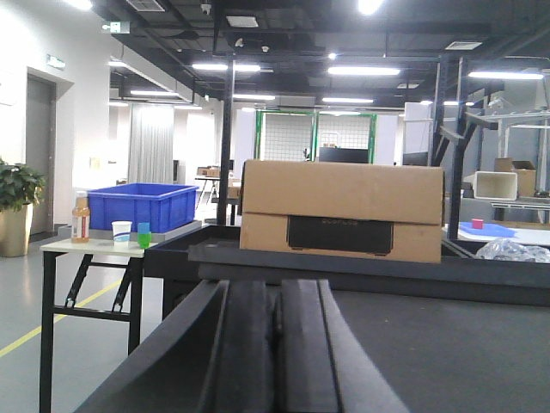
(1) Which way should the gripper drift, left or right, to bump into the blue bin at <165, 206>?
[1] right [2] left
Solution: 2
(2) Hit the blue bin at <165, 206> sideways toward the farthest side edge of the frame. Which way is that, right or left?
[1] right [2] left
Solution: 1
